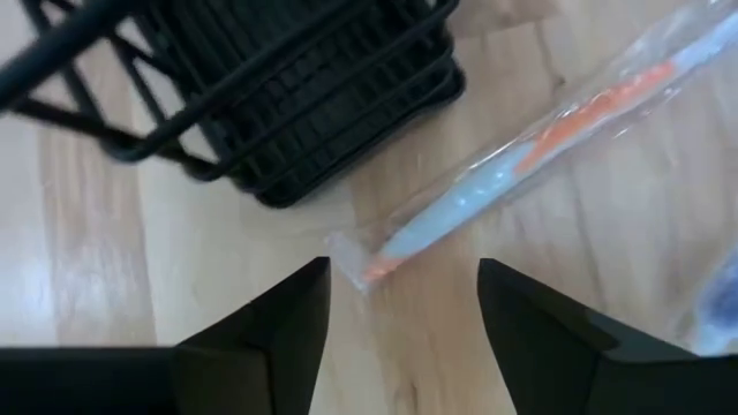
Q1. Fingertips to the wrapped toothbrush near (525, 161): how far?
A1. Close to 2.3 in.

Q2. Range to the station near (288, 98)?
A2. I'd estimate 5.1 in.

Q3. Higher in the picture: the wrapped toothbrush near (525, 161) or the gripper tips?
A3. In the picture, the wrapped toothbrush near (525, 161) appears higher than the gripper tips.

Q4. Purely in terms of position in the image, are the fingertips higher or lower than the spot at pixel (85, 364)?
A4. In the image, the fingertips appear higher than the spot at pixel (85, 364).

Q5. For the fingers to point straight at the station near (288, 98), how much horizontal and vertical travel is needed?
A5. Slide 1.5 in left and 1.8 in up.

